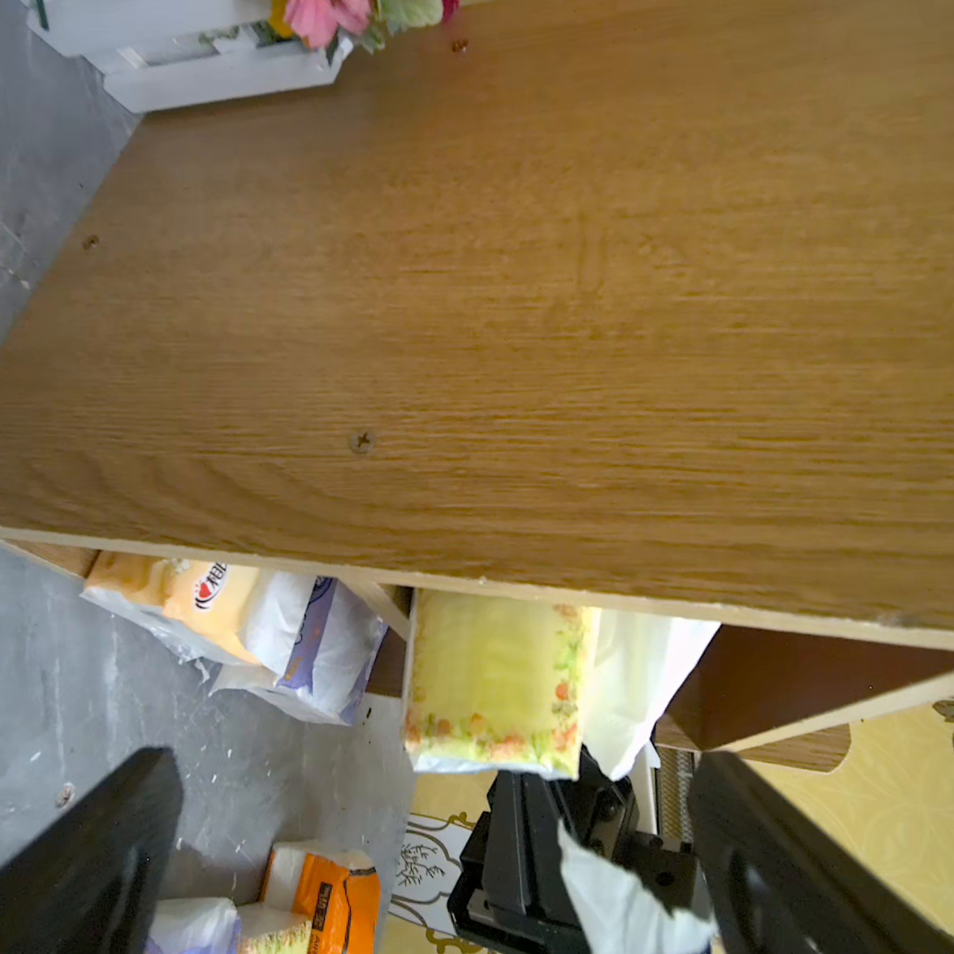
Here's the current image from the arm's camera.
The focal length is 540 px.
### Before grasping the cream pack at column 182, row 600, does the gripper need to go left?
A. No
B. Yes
B

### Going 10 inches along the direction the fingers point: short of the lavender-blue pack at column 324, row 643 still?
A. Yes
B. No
B

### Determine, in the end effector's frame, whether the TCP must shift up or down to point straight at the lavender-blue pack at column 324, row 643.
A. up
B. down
B

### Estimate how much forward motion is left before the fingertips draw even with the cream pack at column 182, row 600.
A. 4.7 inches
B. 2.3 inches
A

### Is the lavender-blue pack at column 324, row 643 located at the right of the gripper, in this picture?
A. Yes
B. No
B

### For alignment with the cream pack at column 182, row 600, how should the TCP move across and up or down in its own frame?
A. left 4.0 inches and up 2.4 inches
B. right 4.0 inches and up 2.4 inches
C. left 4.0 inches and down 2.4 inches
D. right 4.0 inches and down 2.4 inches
C

